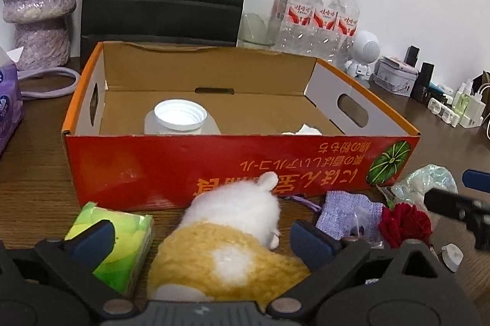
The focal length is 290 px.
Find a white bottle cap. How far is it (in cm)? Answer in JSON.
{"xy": [178, 114], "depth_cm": 22.0}
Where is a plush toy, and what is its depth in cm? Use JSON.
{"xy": [216, 255], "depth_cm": 12.0}
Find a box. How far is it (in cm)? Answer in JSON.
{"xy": [257, 94], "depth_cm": 42.9}
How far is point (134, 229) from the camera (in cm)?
17.4
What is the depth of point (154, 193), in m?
0.201
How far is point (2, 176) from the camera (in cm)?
21.7
